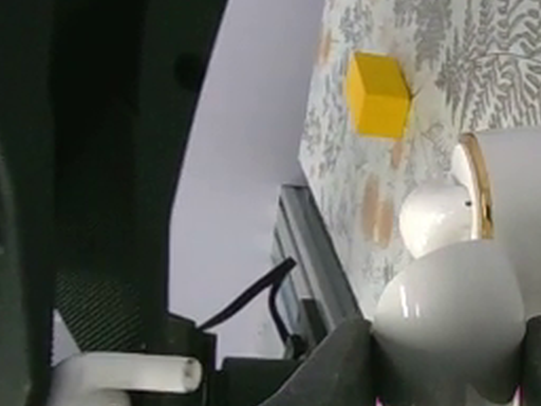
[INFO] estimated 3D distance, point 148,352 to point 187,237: 691 millimetres
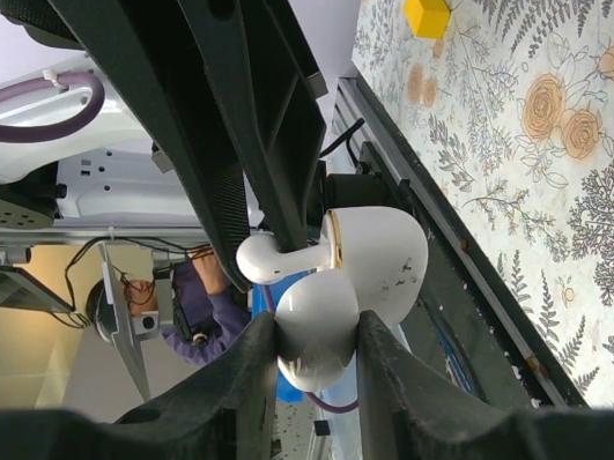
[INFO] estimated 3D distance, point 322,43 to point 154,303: 594 millimetres
